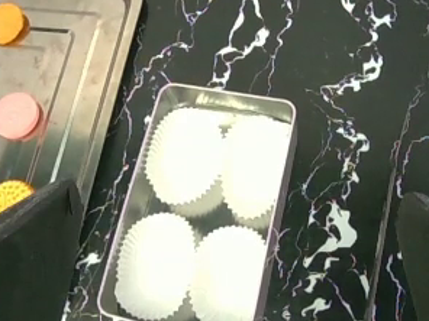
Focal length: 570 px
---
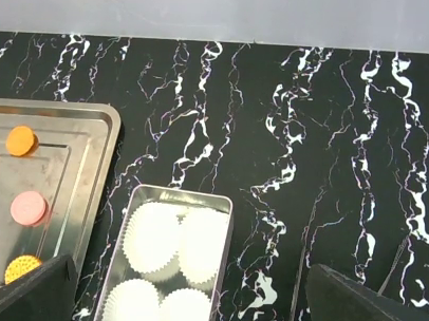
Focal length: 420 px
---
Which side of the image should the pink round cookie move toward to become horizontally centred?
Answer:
right
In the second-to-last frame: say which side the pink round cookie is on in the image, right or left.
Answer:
left
